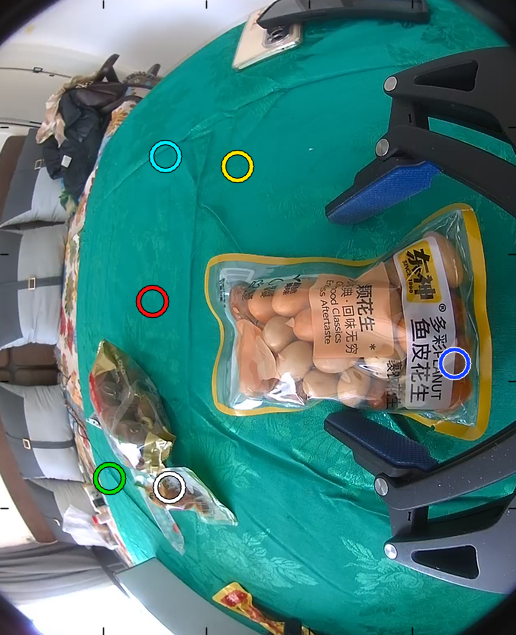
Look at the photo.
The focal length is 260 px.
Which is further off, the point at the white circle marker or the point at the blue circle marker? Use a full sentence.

When the point at the white circle marker and the point at the blue circle marker are compared by camera distance, the farther is the point at the white circle marker.

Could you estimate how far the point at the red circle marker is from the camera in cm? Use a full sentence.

The range from the camera to the point at the red circle marker is 21.5 cm.

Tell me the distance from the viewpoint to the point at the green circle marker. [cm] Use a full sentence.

The camera sees the point at the green circle marker at a depth of 36.7 cm.

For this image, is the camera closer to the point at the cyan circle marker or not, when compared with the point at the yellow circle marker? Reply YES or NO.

NO

